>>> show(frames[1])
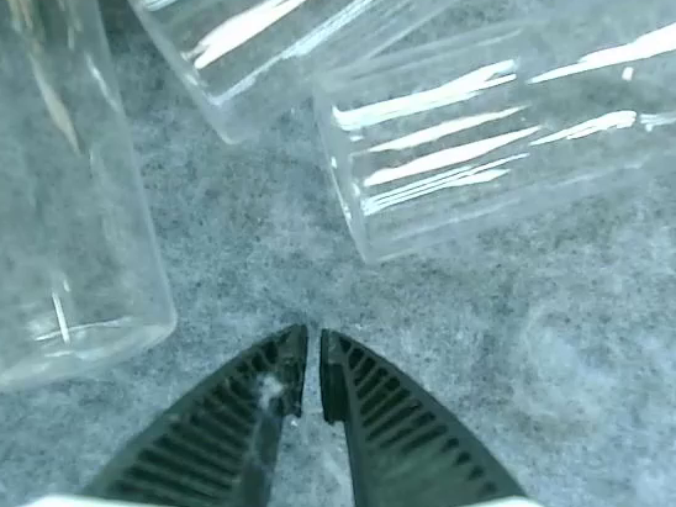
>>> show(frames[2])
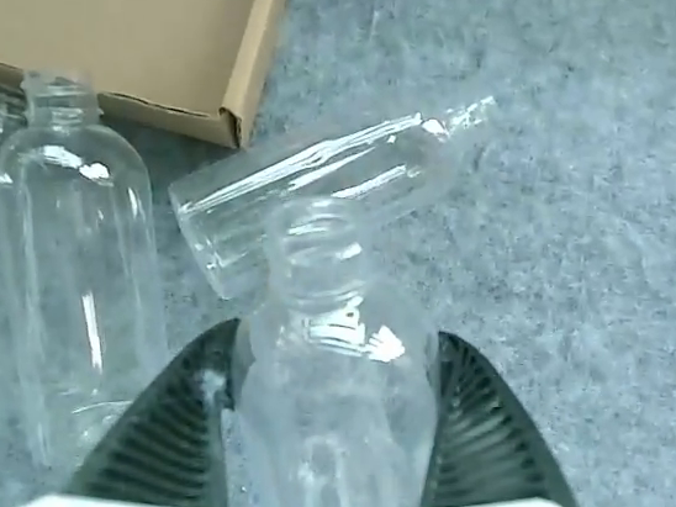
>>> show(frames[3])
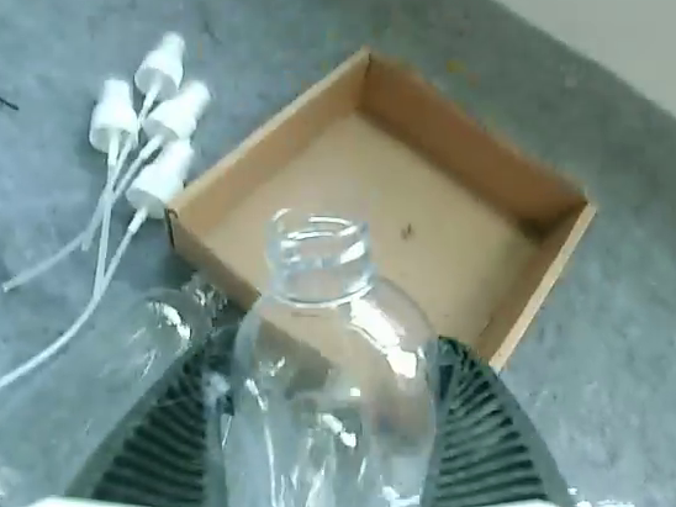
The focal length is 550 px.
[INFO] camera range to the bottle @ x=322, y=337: 10 centimetres
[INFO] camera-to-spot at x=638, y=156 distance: 36 centimetres
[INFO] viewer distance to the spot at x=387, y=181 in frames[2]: 20 centimetres
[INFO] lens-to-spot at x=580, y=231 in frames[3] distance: 27 centimetres
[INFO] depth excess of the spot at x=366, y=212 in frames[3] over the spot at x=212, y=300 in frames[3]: 4 centimetres
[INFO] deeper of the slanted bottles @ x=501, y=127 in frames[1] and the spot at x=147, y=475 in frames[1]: The slanted bottles @ x=501, y=127 in frames[1]
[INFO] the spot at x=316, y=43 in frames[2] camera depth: 21 centimetres
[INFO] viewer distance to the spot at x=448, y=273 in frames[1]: 13 centimetres
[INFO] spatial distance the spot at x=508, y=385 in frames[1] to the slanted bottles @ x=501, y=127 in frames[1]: 6 centimetres
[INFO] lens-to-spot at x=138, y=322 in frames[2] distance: 19 centimetres
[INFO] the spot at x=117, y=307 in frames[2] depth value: 19 centimetres
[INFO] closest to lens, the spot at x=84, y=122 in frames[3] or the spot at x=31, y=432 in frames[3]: The spot at x=31, y=432 in frames[3]
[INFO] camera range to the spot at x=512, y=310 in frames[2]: 20 centimetres
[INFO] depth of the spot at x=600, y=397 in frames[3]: 28 centimetres
